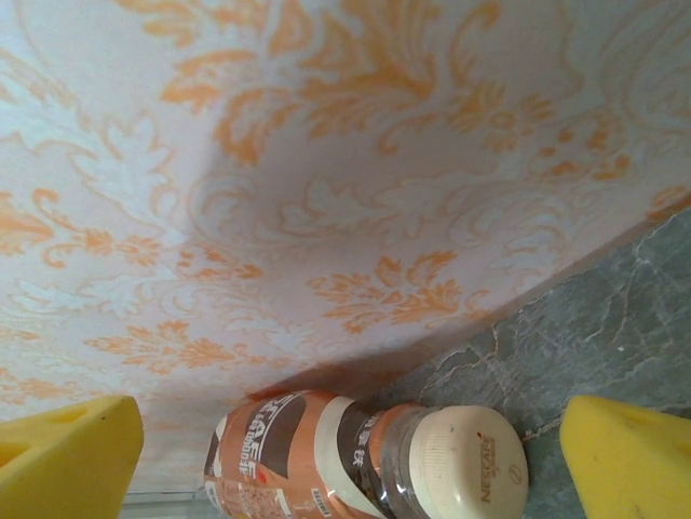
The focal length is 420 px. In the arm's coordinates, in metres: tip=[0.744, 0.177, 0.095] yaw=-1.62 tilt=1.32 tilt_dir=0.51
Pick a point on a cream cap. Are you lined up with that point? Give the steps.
Cream cap: pixel (469, 467)
Spot straight below the gripper: (554, 429)
Offset right in the image ≈ -0.006 m
Offset up in the image ≈ -0.009 m
Image right, in the arm's axes = (cos(yaw), sin(yaw)) = (cos(-1.62), sin(-1.62)) = (-0.049, -0.999)
Image up, in the arm's axes = (-sin(yaw), cos(yaw)) = (0.999, -0.049)
Move = offset right × image right + offset up × image up = -0.006 × (-0.049, -0.999) + (-0.009) × (0.999, -0.049) = (-0.009, 0.006) m
New position = tip + move = (0.744, 0.177) + (-0.009, 0.006) = (0.735, 0.183) m
Length of the move = √((-0.009)² + 0.006²) = 0.011 m
Lined up (within 0.02 m)? 0.011 < 0.02, so yes
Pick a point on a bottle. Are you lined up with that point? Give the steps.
Bottle: pixel (306, 454)
Spot straight below the gripper: (554, 429)
Offset right in the image ≈ -0.065 m
Offset up in the image ≈ -0.003 m
Image right, in the arm's axes = (cos(yaw), sin(yaw)) = (cos(-1.62), sin(-1.62)) = (-0.049, -0.999)
Image up, in the arm's axes = (-sin(yaw), cos(yaw)) = (0.999, -0.049)
Move = offset right × image right + offset up × image up = -0.065 × (-0.049, -0.999) + (-0.003) × (0.999, -0.049) = (0.000, 0.065) m
New position = tip + move = (0.744, 0.177) + (0.000, 0.065) = (0.744, 0.242) m
Length of the move = √(0.000² + 0.065²) = 0.065 m
Lined up (within 0.02 m)? 0.065 ≥ 0.02, so no
